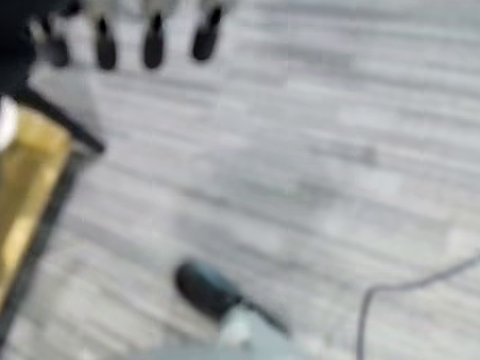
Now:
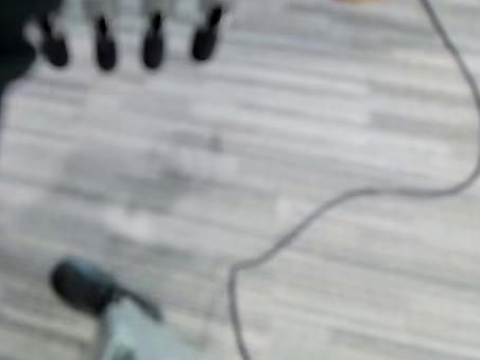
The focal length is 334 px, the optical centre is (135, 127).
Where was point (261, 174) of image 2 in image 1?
[432, 200]
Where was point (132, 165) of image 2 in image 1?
[264, 173]
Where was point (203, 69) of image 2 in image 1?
[355, 70]
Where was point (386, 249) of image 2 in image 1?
out of view
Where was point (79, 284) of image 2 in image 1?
[205, 288]
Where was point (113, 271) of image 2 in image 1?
[239, 282]
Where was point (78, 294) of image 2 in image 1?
[203, 299]
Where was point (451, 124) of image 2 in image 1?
out of view
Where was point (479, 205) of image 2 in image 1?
out of view
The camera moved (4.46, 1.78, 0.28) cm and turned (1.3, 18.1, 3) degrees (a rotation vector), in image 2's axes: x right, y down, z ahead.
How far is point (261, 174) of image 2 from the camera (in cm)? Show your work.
In image 1: (432, 200)
Lens distortion: small
Without the rotation = (432, 200) rotated by (-1.3, -18.1, -3) degrees = (284, 183)
Shift in x = 284 - 261 = 23 px
Pixels from centre = 284 - 135 = 149 px
Depth = (focal length * move right - pixels from centre * move ahead) / shift = (334 * 4.46 - 149 * 0.28) / 23 = (1489.64 - 41.72) / 23 = 1447.92 / 23 = 63.0 cm
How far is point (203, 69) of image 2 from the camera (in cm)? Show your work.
In image 1: (355, 70)
Lens distortion: small
Without the rotation = (355, 70) rotated by (-1.3, -18.1, -3) degrees = (223, 78)
Shift in x = 223 - 203 = 20 px
Pixels from centre = 223 - 135 = 88 px
Depth = (focal length * move right - pixels from centre * move ahead) / shift = (334 * 4.46 - 88 * 0.28) / 20 = (1489.64 - 24.64) / 20 = 1465 / 20 = 73.2 cm
